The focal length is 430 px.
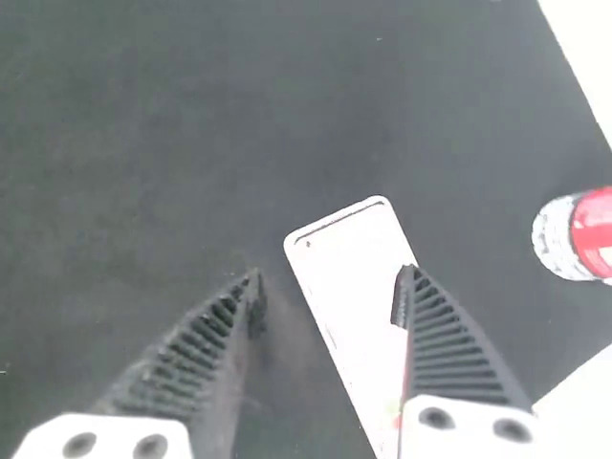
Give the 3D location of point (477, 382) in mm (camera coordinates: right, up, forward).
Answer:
(35, -32, 87)

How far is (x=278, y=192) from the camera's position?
26.4 cm

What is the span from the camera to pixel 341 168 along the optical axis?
27.6 centimetres

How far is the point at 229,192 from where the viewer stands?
25.7 cm

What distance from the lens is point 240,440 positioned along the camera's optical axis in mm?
245

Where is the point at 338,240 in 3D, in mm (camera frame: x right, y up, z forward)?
(24, -11, 267)

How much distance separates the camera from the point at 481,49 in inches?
12.28

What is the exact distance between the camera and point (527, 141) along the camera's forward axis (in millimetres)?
313

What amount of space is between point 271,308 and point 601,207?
0.736 ft

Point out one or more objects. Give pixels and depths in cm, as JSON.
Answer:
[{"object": "flat white plate", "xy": [345, 258], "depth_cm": 26.7}]

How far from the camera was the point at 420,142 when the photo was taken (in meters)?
0.291

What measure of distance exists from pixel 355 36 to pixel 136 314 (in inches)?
8.61

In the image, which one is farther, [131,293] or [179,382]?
[131,293]

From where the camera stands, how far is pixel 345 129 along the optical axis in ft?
0.915

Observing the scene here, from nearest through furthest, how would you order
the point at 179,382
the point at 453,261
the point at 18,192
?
the point at 179,382 < the point at 18,192 < the point at 453,261

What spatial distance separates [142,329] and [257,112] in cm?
14.2

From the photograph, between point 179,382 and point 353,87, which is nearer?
point 179,382
